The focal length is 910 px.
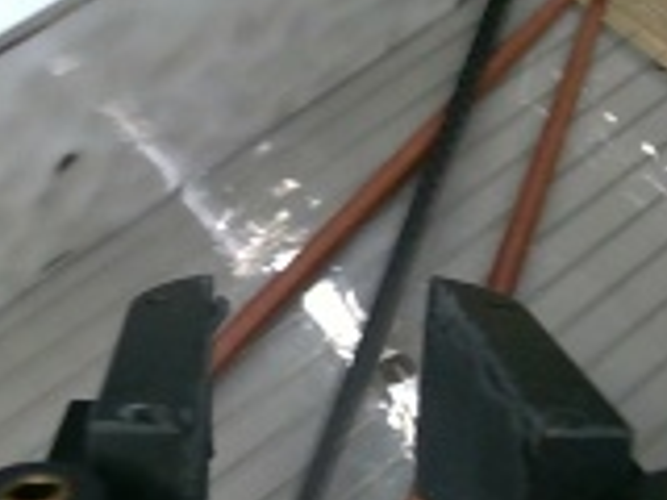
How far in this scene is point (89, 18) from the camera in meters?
0.178

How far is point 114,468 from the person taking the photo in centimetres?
7.0

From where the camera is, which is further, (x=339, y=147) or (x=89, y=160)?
(x=339, y=147)

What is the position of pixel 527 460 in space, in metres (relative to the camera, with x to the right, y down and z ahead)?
(0.015, 0.017, 0.073)

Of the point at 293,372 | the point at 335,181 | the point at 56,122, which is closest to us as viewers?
the point at 56,122

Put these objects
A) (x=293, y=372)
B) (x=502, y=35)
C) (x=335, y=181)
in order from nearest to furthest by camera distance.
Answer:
(x=293, y=372) → (x=335, y=181) → (x=502, y=35)

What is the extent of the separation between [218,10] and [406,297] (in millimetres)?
80

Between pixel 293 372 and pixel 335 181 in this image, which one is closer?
pixel 293 372

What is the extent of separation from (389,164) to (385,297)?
35mm

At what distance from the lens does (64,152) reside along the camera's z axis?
19.9cm

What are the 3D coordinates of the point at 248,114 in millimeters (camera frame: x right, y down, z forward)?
(-23, -35, 234)

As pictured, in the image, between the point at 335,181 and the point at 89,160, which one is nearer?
the point at 89,160

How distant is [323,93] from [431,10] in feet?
0.129

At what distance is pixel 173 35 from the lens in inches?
7.75

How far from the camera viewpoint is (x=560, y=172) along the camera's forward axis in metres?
0.238

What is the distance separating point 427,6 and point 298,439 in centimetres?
12.6

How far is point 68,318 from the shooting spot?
8.61 inches

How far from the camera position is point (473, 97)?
0.246m

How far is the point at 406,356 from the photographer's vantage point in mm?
213

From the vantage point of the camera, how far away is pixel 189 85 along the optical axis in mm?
212

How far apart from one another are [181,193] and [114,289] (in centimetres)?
3.1

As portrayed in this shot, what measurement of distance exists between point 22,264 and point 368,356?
86 mm

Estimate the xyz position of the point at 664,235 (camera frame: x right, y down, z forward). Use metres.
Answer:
(0.079, -0.003, 0.229)
